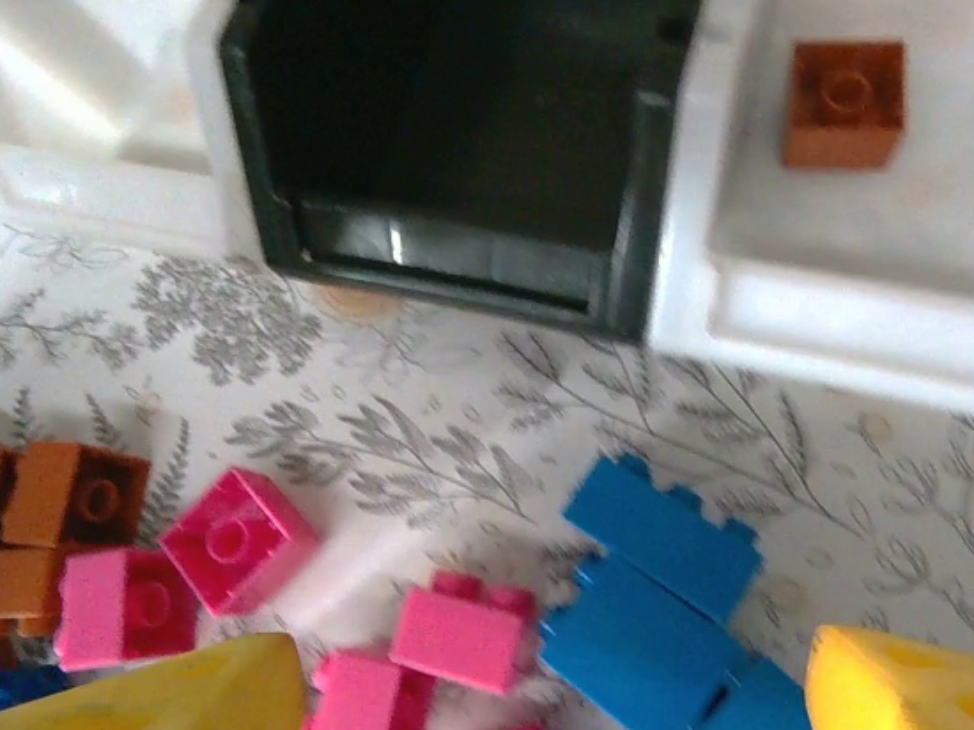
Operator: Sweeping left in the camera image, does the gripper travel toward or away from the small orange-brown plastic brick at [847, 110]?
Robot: Away from
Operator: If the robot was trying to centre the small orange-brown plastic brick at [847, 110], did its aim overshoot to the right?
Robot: No
